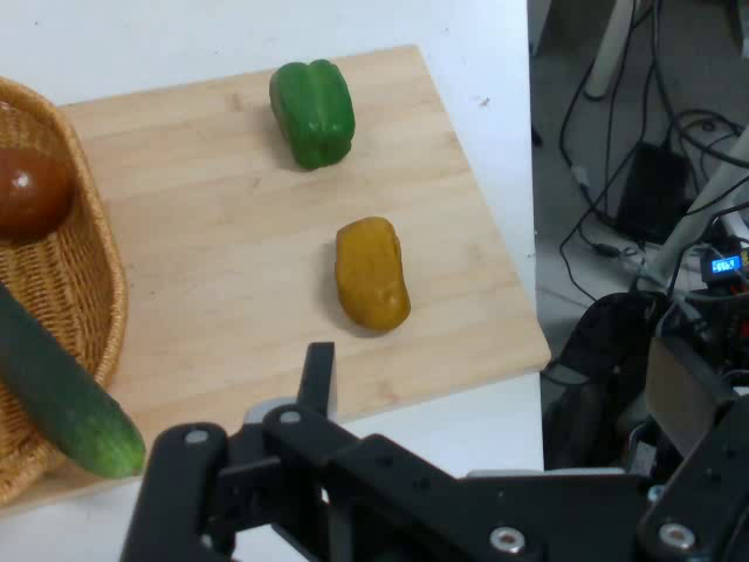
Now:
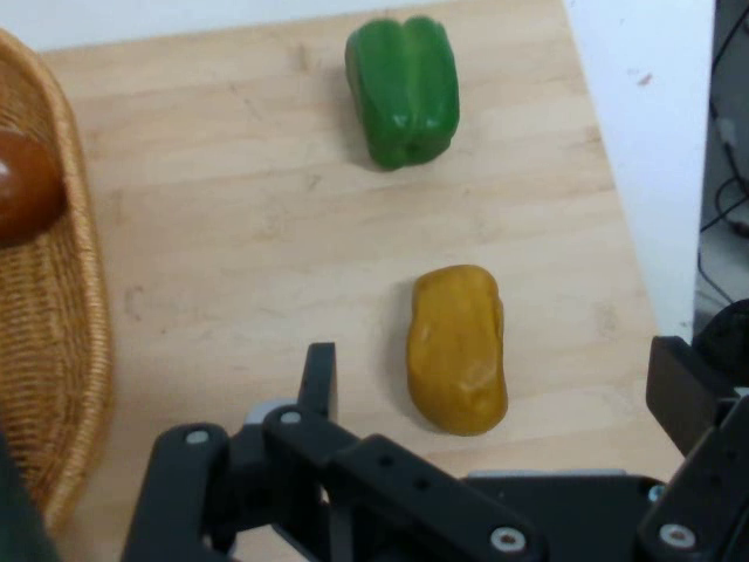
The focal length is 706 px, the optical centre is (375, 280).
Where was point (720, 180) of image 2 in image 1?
[580, 213]
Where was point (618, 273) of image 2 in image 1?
[479, 223]
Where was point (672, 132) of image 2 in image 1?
[507, 133]
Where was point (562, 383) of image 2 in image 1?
[448, 297]
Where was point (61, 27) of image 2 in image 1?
[48, 93]
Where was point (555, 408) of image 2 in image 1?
[445, 313]
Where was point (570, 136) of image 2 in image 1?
[436, 139]
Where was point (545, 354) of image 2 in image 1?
[435, 279]
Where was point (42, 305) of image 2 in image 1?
[57, 281]
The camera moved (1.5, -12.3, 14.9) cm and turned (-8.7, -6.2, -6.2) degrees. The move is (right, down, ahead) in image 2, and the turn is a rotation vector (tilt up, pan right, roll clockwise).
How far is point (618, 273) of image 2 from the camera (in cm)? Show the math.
Same point in image 1: (479, 223)
Lens distortion: small
Corrected for the turn = (479, 223) rotated by (8.7, 6.2, 6.2) degrees = (574, 127)
Disparity in y = 127 - 273 = -146 px
Pixels from centre = 127 - 280 = -153 px
Depth = (focal length · move down - pixels from centre · move ahead) / disparity = (706 · (-12.3) - (-153) · 14.9) / (-146) = (-8683.8 - (-2279.7)) / (-146) = -6404.1 / (-146) = 43.9 cm
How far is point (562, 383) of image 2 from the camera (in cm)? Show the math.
Same point in image 1: (448, 297)
Lens distortion: small
Corrected for the turn = (448, 297) rotated by (8.7, 6.2, 6.2) degrees = (531, 201)
Disparity in y = 201 - 383 = -182 px
Pixels from centre = 201 - 280 = -79 px
Depth = (focal length · move down - pixels from centre · move ahead) / disparity = (706 · (-12.3) - (-79) · 14.9) / (-182) = (-8683.8 - (-1177.1)) / (-182) = -7506.7 / (-182) = 41.2 cm
